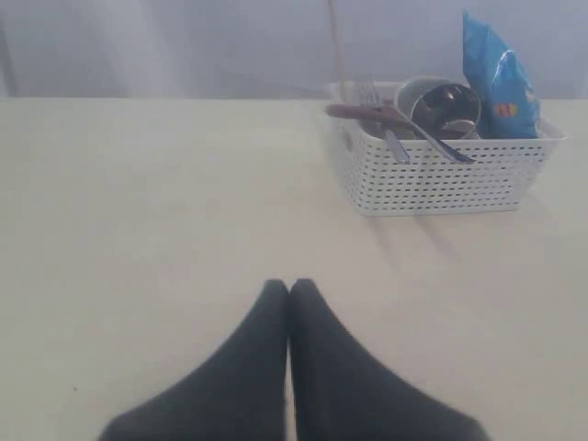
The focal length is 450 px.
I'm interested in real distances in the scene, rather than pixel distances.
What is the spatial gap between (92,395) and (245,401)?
0.260 metres

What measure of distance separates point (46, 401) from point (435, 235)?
0.344 meters

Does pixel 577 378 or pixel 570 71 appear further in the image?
pixel 570 71

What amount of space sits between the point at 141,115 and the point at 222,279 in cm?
32.7

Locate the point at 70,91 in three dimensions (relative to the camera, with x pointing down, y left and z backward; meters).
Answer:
(-0.188, 0.384, -0.790)

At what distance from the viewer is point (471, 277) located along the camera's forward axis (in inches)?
15.69

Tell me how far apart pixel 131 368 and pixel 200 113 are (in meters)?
0.407

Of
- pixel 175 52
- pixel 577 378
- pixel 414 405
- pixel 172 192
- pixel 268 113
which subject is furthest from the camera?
pixel 175 52

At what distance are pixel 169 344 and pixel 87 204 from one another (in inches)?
7.44

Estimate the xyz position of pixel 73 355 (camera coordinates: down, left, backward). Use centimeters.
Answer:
(10.1, 14.2, -29.8)

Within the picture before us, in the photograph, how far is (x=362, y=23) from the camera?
0.771 meters

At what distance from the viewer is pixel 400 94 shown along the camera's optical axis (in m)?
0.450

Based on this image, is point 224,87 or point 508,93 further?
point 224,87

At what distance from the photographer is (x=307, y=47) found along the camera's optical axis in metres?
0.785

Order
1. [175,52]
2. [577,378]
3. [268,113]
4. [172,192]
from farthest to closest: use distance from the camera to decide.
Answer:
[175,52]
[268,113]
[172,192]
[577,378]

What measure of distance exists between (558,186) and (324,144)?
283 millimetres

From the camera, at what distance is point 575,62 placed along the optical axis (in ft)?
3.153

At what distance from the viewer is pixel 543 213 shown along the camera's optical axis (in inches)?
19.48

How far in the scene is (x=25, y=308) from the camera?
1.062 feet

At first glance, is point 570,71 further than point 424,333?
Yes

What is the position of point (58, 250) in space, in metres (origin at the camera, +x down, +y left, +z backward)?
(0.041, 0.193, -0.376)

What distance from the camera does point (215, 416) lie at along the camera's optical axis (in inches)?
2.21

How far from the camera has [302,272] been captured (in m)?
0.383
